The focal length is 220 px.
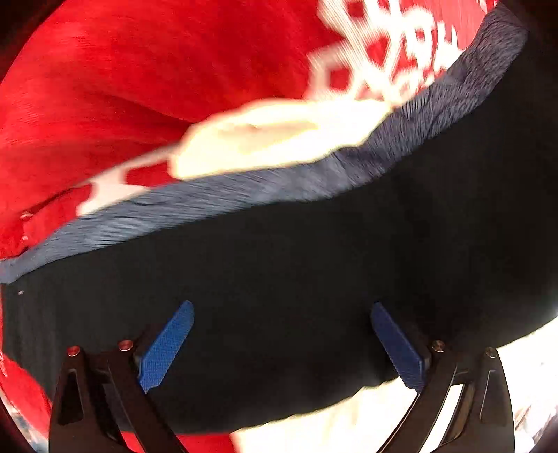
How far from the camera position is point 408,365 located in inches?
2.55

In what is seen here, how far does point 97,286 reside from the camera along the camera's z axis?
0.470 feet

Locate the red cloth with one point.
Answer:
(139,87)

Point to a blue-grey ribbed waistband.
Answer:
(243,194)

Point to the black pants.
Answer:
(314, 261)
